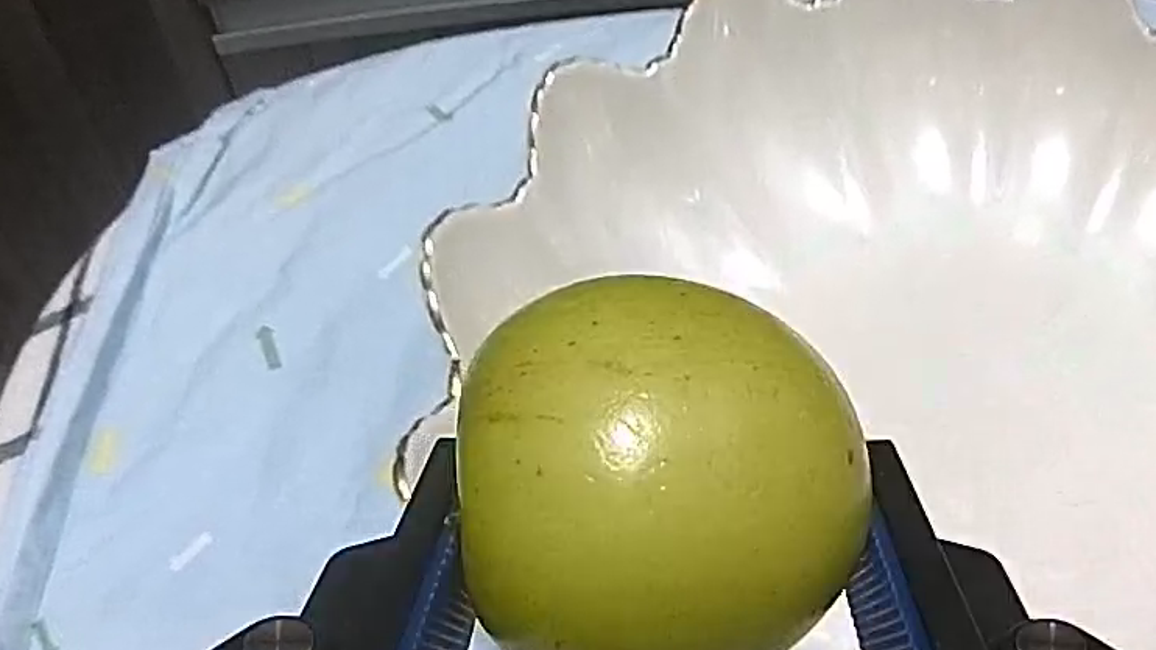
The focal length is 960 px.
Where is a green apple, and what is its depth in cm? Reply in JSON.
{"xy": [659, 459], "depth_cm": 8.5}
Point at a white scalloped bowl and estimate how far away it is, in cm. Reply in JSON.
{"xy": [1127, 312], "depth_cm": 27.0}
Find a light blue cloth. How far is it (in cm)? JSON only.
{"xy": [253, 354], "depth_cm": 27.6}
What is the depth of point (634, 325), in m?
0.09
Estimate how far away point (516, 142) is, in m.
0.34
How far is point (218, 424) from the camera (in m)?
0.26
